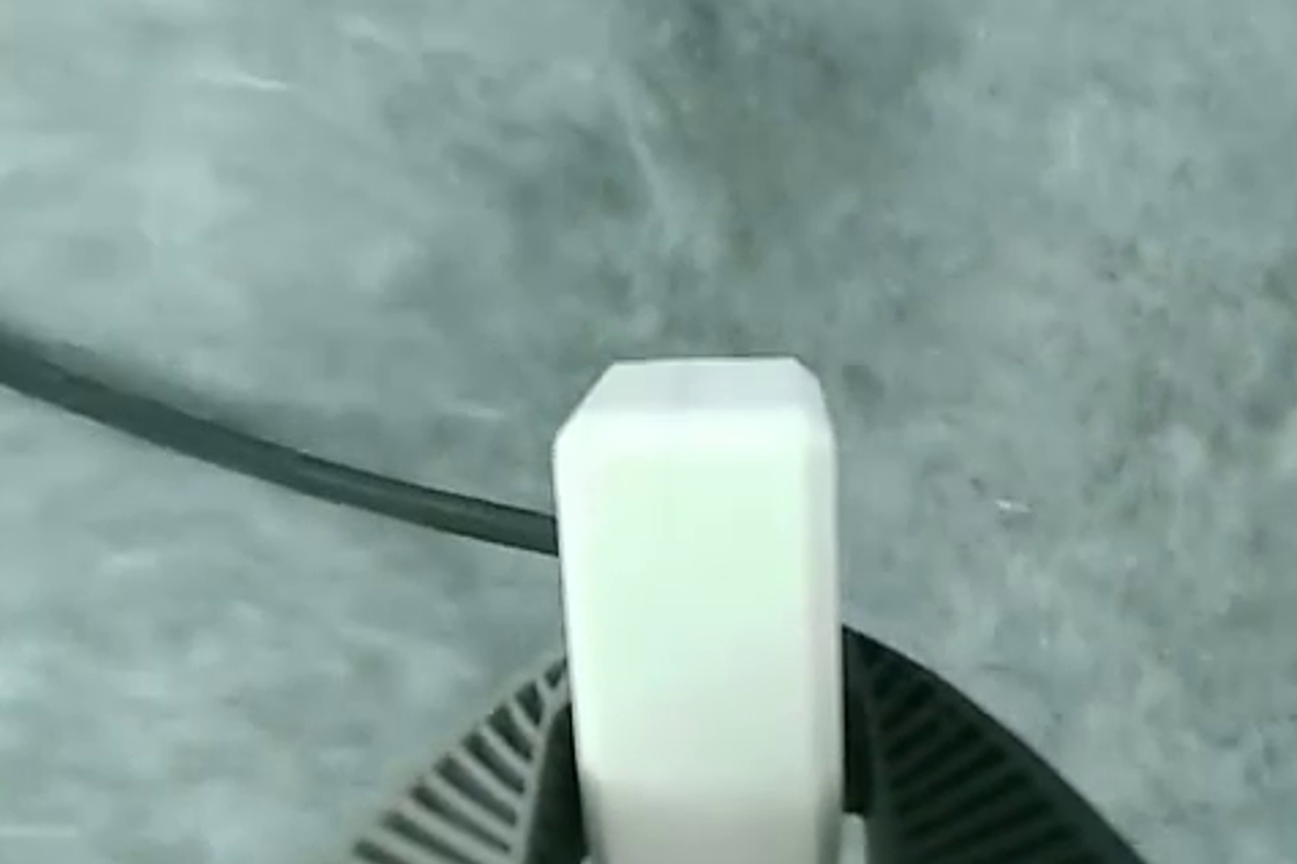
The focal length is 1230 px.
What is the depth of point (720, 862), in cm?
10.4
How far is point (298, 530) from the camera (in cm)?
16.7
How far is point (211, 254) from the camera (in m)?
0.16
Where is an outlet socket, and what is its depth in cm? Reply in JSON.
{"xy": [698, 535], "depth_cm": 9.6}
